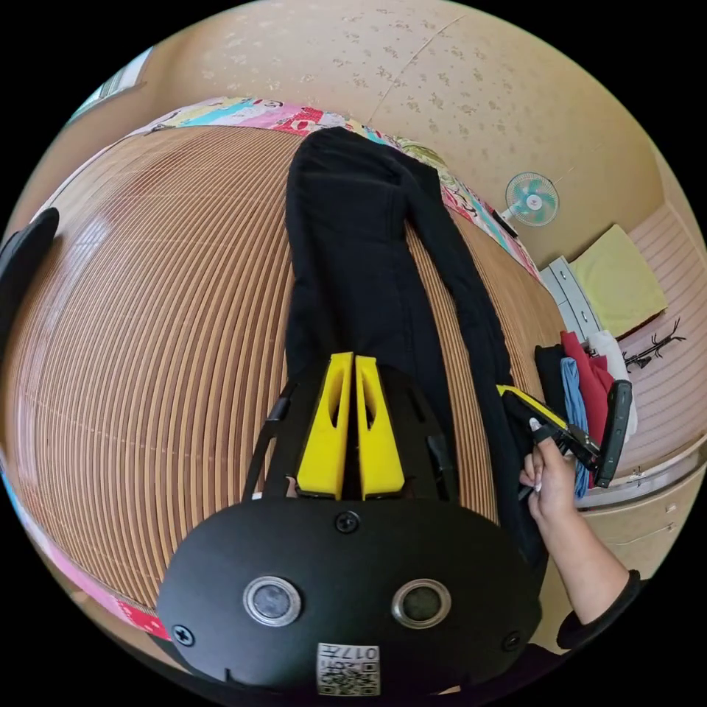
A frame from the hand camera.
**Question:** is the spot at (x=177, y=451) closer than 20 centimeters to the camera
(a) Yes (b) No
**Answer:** a

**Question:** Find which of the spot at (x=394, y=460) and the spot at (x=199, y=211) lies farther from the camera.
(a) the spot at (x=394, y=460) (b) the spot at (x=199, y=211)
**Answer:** b

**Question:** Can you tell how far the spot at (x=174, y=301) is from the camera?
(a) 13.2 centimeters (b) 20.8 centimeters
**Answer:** a

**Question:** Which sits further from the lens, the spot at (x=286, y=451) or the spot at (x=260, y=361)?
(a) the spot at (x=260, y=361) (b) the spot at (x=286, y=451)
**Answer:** a

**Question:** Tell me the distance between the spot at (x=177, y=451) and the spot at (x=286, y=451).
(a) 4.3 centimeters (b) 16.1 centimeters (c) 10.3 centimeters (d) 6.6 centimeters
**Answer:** c

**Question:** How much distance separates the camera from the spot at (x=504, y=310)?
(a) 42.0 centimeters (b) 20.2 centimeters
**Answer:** a

